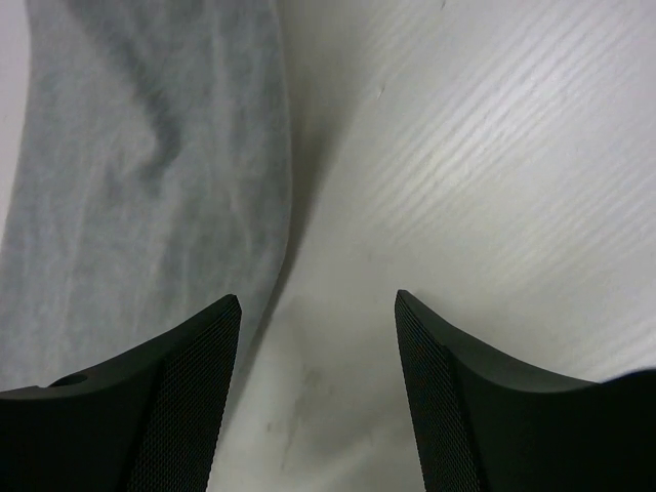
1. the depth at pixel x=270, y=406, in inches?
7.3 inches.
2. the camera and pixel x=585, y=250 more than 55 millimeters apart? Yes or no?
Yes.
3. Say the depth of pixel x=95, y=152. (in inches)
8.9 inches.
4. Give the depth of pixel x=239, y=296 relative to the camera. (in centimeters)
19.0 centimeters.
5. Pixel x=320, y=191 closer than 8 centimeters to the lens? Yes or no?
No.
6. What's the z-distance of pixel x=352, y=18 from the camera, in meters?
0.165 meters.
